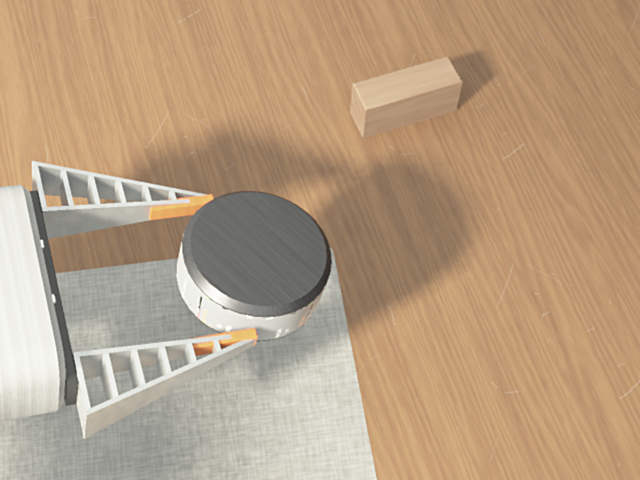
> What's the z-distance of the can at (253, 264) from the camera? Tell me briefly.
The camera sees the can at (253, 264) at a depth of 58.3 centimeters.
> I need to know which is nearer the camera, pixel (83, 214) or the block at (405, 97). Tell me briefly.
Comparing pixel (83, 214) with the block at (405, 97), the nearer to the camera is pixel (83, 214).
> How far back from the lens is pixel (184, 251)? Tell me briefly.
Pixel (184, 251) has a depth from the camera of 58.2 centimeters.
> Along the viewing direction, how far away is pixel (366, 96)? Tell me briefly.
The distance between the lens and pixel (366, 96) is 75.7 centimeters.
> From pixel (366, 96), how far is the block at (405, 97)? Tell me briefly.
Measured in 3D, the distance from pixel (366, 96) to the block at (405, 97) is 2.8 centimeters.
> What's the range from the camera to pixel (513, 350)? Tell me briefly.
The estimated depth of pixel (513, 350) from the camera is 69.8 centimeters.
